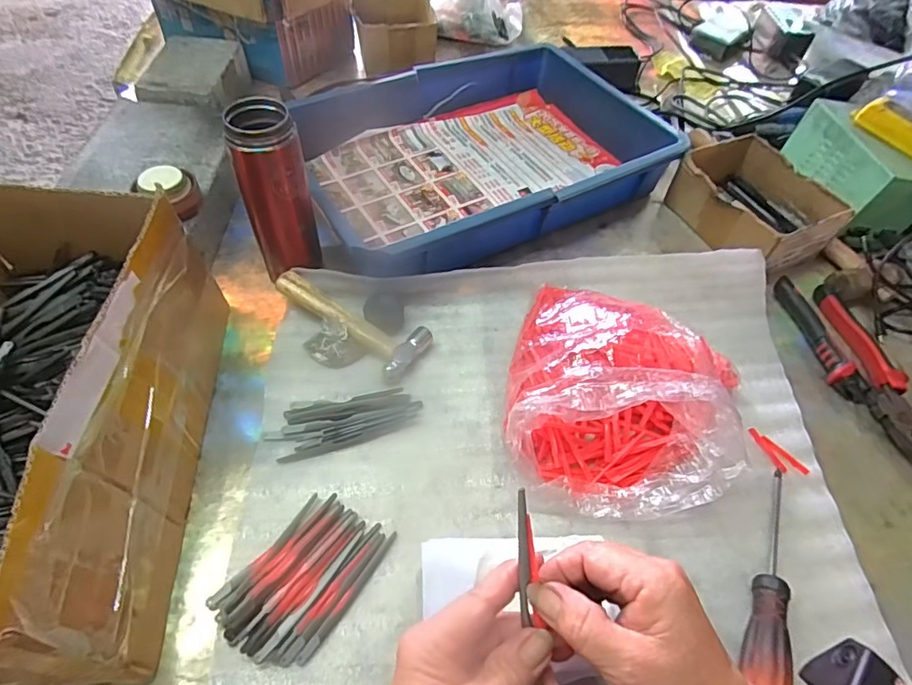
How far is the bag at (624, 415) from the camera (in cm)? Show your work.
Edges: (503, 429), (744, 430)
Real span parallel to the image plane ≈ 19.9 cm
Span in the image = √((744 − 503)² + (430 − 429)²) = 241 px
Focal length ≈ 530 px
Depth = focal length × real span / span in the image = 530 × 19.9 / 241 = 43.8 cm
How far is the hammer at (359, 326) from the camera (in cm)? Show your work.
Edges: (288, 270), (408, 371)
Real span parallel to the image plane ≈ 15.0 cm
Span in the image = √((408 − 288)² + (371 − 270)²) = 157 px
Depth = focal length × real span / span in the image = 530 × 15.0 / 157 = 50.6 cm
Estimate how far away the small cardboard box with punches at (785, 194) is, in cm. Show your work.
Edges: (685, 155), (815, 256)
Real span parallel to the image plane ≈ 19.9 cm
Span in the image = √((815 − 685)² + (256 − 155)²) = 165 px
Depth = focal length × real span / span in the image = 530 × 19.9 / 165 = 63.9 cm
